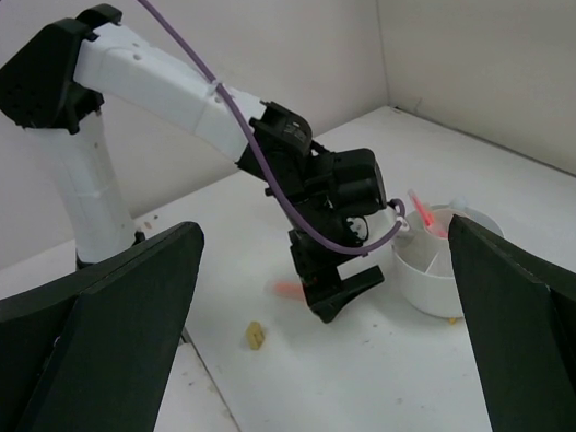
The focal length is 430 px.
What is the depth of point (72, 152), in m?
0.464
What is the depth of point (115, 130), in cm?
81.2
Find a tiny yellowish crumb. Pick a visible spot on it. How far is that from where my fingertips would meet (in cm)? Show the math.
Where the fingertips would meet: pixel (324, 228), depth ≈ 14.9 cm
Tiny yellowish crumb: pixel (254, 334), depth ≈ 56.5 cm
Forward = object depth - fingertip depth = 56.5 - 14.9 = 41.6 cm
Right of the fingertips ≈ -10.7 cm
Down from the fingertips ≈ 19.3 cm
Total distance = √(forward² + right² + down²) = √(41.6² + (-10.7)² + 19.3²) = 47.1 cm
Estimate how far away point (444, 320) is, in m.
0.573
